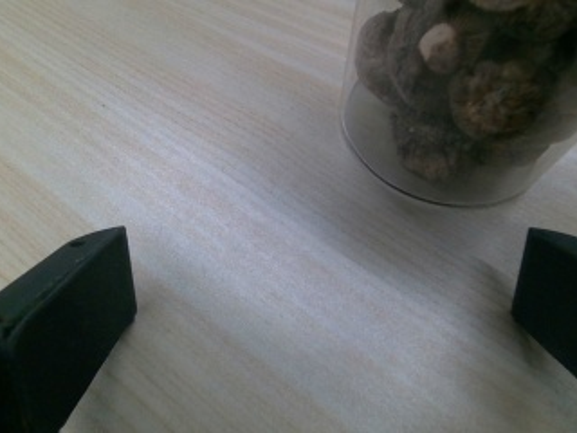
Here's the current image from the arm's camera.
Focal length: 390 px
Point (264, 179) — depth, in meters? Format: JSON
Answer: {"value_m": 0.114}
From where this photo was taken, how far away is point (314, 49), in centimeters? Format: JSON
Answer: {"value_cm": 13.8}
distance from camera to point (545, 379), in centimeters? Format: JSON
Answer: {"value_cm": 8.9}
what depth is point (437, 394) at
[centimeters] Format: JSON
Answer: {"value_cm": 8.8}
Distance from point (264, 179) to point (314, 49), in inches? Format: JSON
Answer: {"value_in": 2.2}
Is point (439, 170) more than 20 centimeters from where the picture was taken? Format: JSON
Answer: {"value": false}
